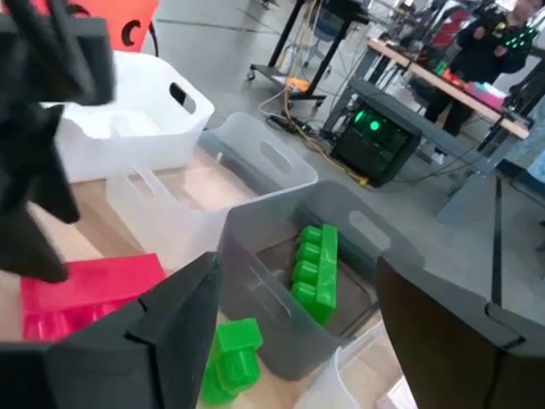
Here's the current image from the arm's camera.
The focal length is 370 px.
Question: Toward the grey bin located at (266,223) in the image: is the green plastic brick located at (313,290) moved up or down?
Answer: Up.

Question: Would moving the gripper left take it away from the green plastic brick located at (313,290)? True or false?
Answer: True.

